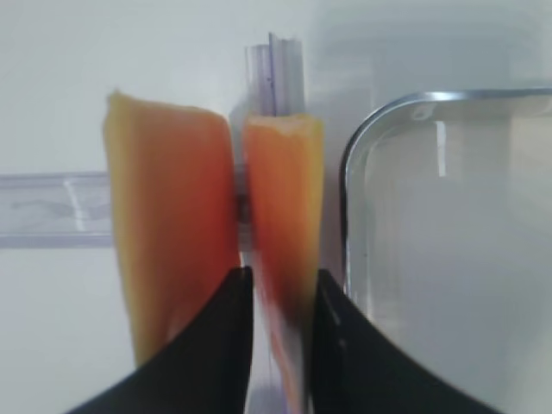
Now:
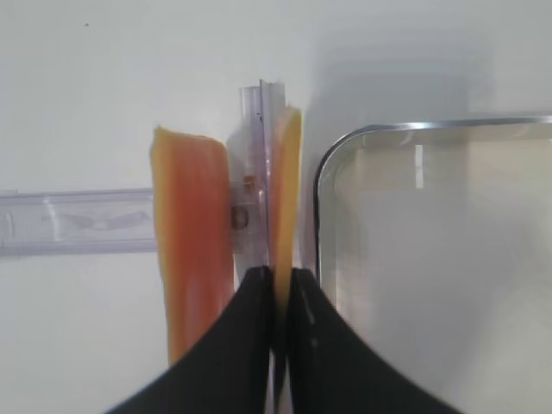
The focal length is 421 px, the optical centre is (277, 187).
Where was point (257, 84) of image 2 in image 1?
[266, 41]
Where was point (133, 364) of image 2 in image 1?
[124, 374]
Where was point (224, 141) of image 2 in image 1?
[227, 115]
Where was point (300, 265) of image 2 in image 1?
[320, 265]
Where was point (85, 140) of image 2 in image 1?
[60, 112]
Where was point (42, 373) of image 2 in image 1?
[24, 380]
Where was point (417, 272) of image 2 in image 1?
[465, 277]
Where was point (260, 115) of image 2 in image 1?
[270, 80]
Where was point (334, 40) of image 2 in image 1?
out of view
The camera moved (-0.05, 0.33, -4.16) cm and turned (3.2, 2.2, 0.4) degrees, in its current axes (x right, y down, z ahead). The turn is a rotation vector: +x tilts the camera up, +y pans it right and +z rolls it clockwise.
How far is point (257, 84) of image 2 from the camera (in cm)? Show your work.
Same point in image 1: (266, 41)
Lens distortion: small
With the camera's turn undone = (266, 41) rotated by (-3.2, -2.2, -0.4) degrees = (249, 67)
Parallax in y = 67 − 84 = -17 px
Pixels from centre = 67 − 187 = -120 px
Depth = (focal length × move down − pixels from centre × move ahead) / parallax = (421 × 0.33 − (-120) × (-4.16)) / (-17) = (138.93 − 499.2) / (-17) = -360.27 / (-17) = 21.2 cm
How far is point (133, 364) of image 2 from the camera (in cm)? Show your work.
Same point in image 1: (124, 374)
Lens distortion: small
With the camera's turn undone = (124, 374) rotated by (-3.2, -2.2, -0.4) degrees = (102, 407)
Parallax in y = 407 − 364 = 43 px
Pixels from centre = 407 − 187 = 220 px
Depth = (focal length × move down − pixels from centre × move ahead) / parallax = (421 × 0.33 − 220 × (-4.16)) / 43 = (138.93 − (-915.2)) / 43 = 1054.13 / 43 = 24.5 cm
